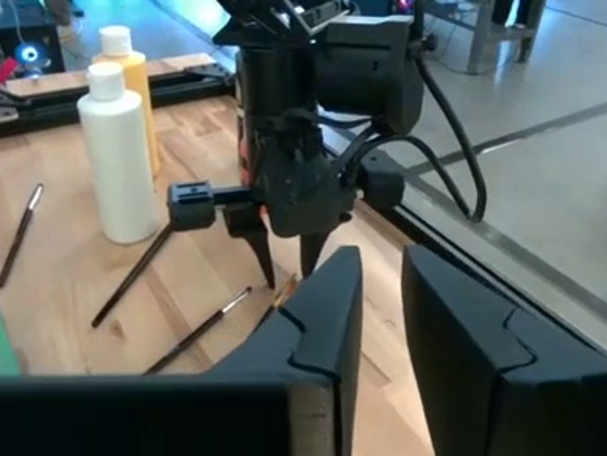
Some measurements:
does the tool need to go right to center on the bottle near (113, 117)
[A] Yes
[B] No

[B] No

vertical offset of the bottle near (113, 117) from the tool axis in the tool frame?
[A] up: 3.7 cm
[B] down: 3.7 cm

[B] down: 3.7 cm

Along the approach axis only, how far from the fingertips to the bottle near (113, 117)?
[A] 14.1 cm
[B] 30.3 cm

[B] 30.3 cm

